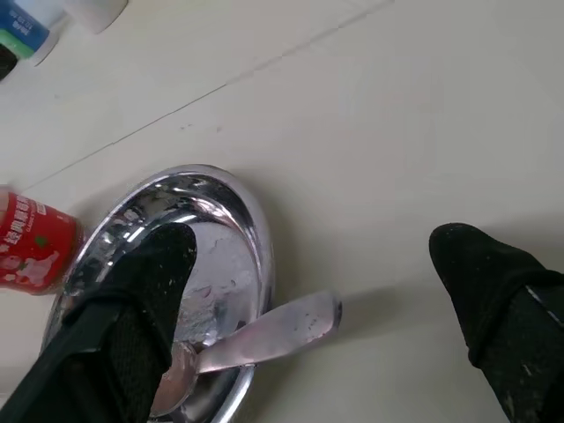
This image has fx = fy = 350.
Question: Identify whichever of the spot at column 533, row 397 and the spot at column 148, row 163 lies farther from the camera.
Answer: The spot at column 148, row 163.

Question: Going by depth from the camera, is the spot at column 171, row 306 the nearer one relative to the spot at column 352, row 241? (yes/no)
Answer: Yes.

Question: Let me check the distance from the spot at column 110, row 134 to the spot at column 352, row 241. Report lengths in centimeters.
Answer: 25.6 cm.

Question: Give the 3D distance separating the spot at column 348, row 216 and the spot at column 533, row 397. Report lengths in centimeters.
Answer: 9.2 cm.

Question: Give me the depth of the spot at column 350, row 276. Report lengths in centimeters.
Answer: 13.4 cm.

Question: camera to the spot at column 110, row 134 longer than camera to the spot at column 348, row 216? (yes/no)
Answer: Yes.

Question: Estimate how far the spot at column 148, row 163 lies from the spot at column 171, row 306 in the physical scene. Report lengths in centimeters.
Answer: 19.2 cm.

